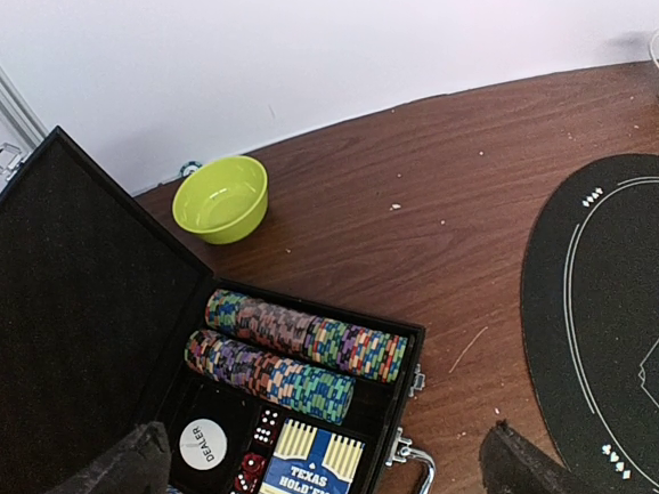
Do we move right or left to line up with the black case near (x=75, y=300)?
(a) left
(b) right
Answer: a
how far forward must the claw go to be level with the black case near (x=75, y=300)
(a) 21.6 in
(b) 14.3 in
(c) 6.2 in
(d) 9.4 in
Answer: c
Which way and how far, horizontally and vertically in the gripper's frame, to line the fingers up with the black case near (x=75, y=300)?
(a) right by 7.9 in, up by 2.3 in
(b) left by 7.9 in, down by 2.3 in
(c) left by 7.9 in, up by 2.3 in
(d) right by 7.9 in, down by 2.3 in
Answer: b
